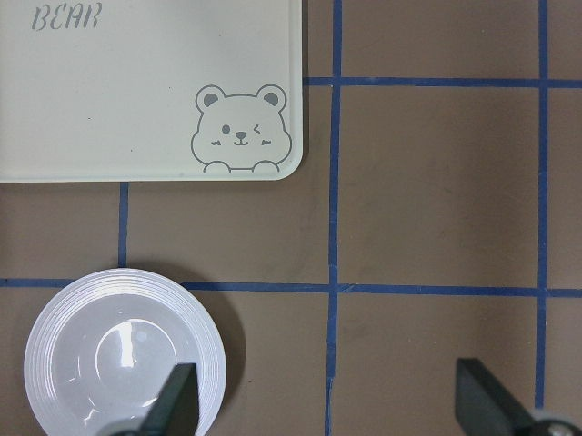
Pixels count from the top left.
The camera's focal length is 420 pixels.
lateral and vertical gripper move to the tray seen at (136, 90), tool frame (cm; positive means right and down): [-19.5, -16.9]
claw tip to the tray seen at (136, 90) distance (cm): 43.6
